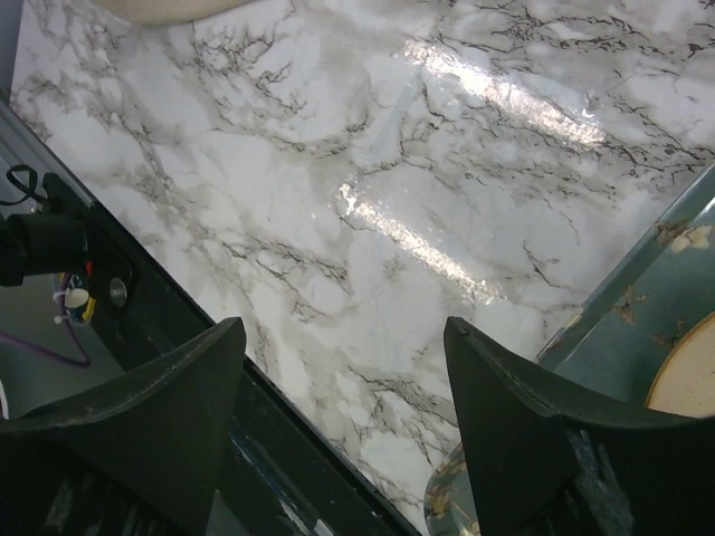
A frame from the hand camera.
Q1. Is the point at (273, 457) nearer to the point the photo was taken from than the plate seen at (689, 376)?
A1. no

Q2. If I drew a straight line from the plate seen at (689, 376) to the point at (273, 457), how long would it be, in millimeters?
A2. about 298 millimeters

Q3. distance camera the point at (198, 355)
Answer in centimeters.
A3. about 11 centimeters

